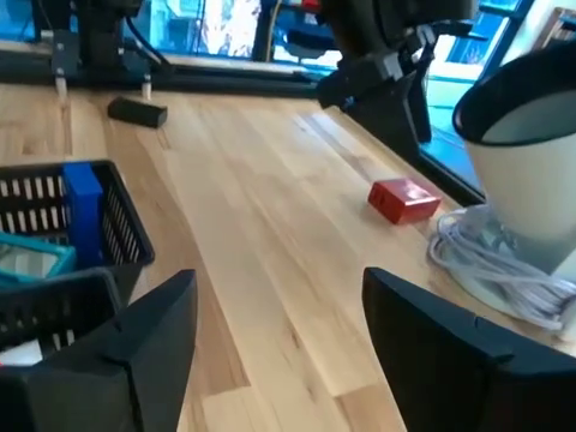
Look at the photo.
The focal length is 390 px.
<question>If the camera turned away from the red charger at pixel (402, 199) by mistake, from which edge of the view would the red charger leave, left or right?
Options: left | right</question>
<answer>right</answer>
<question>If the blue block at pixel (82, 185) tows the red charger behind it, which way is the pair heading in the image, right or left?
Options: right | left</question>
<answer>left</answer>
<question>Panning which way, right or left, would be a mistake if you want the blue block at pixel (82, 185) centred in the shot?
Options: right | left</question>
<answer>right</answer>
<question>Which of the blue block at pixel (82, 185) or the red charger could the wrist camera touch with a shorter straight move?
Options: the blue block | the red charger</question>
<answer>the blue block</answer>
